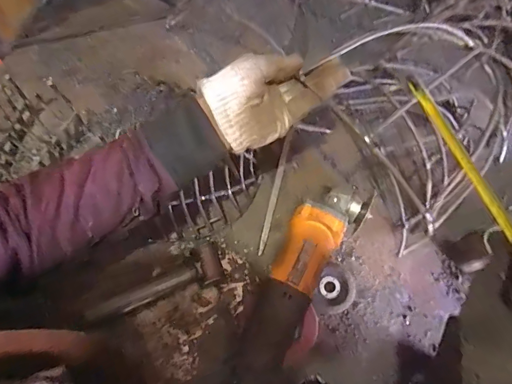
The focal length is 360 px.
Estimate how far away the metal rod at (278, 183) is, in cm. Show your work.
Edge pixels: (291, 128), (259, 256)
Physical size parallel to the image plane ≈ 20.0 cm
Size in the image = √((291 − 259)² + (256 − 128)²) = 132 px
Distance from the camera = focal length × physical size / size in the image = 360 × 20.0 / 132 = 54.5 cm
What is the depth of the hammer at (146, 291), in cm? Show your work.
Edge pixels: (87, 322), (218, 256)
Physical size parallel to the image plane ≈ 19.3 cm
Size in the image = √((218 − 87)² + (322 − 256)²) = 147 px
Distance from the camera = focal length × physical size / size in the image = 360 × 19.3 / 147 = 47.3 cm
